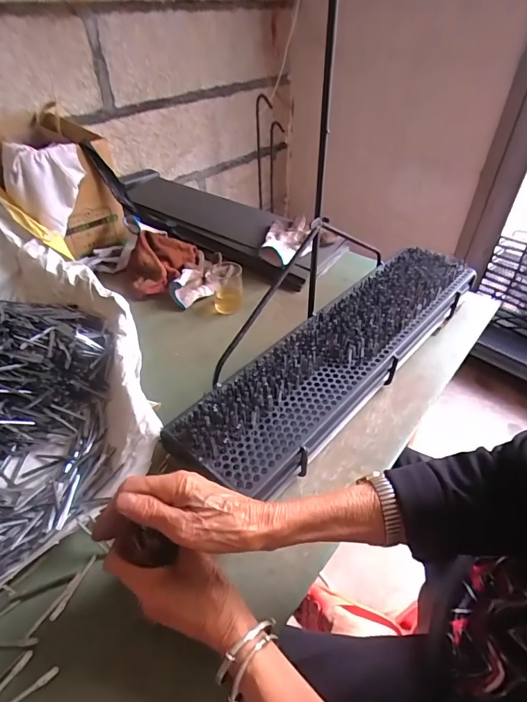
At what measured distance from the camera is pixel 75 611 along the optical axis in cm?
39.5

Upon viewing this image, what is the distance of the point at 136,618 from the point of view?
383 mm

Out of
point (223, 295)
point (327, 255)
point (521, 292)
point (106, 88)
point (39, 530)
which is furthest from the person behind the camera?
point (521, 292)

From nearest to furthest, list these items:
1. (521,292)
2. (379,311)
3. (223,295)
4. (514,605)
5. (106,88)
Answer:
(514,605) → (379,311) → (223,295) → (106,88) → (521,292)

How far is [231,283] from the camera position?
783mm

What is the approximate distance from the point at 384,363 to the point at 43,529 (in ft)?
1.542

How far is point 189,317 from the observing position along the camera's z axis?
2.477ft

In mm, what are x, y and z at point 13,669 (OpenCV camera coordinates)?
(-227, 289, 366)

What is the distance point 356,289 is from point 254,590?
461mm

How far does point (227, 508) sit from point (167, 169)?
1.308m

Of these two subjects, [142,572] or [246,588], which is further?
[246,588]

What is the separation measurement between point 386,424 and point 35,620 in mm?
460

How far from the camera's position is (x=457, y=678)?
0.357 m

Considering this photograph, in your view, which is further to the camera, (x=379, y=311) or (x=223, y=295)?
(x=223, y=295)

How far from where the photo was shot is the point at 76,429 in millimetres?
563

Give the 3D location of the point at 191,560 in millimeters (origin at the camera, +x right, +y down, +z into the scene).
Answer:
(-65, 190, 366)

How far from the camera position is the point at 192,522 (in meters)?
0.326

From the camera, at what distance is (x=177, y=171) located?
1376 mm

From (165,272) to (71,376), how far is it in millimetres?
302

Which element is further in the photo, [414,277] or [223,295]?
[223,295]

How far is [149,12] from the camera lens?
0.985 m

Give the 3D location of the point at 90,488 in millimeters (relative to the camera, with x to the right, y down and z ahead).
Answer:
(-207, 164, 482)

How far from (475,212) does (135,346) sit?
121.4 centimetres
